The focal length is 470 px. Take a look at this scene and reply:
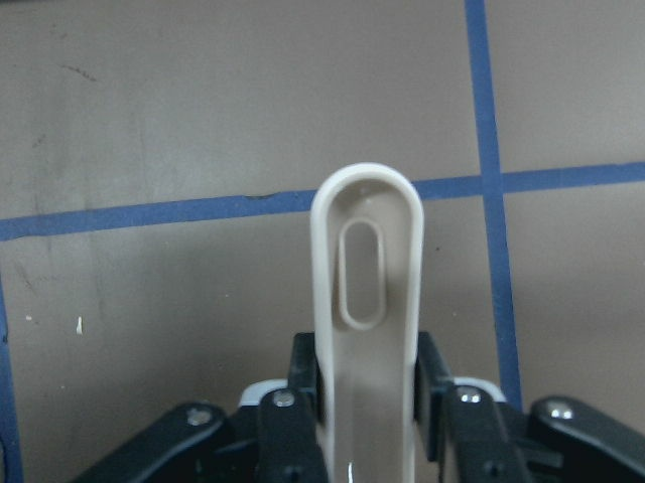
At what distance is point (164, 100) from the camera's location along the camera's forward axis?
219 mm

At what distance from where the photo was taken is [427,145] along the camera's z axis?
224 millimetres

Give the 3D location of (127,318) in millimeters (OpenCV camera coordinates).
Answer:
(-94, 37, 219)

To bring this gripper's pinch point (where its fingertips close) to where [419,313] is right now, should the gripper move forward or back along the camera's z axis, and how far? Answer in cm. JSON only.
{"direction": "forward", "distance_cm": 6.5}

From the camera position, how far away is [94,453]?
0.718ft

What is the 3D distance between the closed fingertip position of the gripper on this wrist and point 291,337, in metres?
0.070

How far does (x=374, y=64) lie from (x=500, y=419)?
173 millimetres

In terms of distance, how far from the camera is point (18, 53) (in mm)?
216

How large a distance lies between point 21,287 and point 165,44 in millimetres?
131

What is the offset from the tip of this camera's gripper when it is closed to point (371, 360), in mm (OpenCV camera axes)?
(3, 3, 2)

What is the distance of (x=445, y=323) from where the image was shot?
22.5cm

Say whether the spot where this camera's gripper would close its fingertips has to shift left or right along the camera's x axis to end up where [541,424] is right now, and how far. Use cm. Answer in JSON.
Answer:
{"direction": "right", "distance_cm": 3.4}

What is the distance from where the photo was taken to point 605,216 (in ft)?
0.746

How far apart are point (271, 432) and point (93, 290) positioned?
0.525 feet

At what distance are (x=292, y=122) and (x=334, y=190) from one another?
10.3 cm

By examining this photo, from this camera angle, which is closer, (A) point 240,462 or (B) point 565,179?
(A) point 240,462

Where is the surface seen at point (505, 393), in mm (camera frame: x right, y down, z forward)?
(84, 74, 226)

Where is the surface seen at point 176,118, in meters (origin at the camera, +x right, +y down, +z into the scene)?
(-0.071, -0.057, 0.219)

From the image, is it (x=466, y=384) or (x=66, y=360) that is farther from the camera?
(x=66, y=360)

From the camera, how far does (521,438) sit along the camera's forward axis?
85 mm

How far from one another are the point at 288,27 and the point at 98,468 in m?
0.197

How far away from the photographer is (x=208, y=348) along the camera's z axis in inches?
8.68

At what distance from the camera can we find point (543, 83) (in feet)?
0.741

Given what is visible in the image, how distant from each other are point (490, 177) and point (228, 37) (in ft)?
0.460
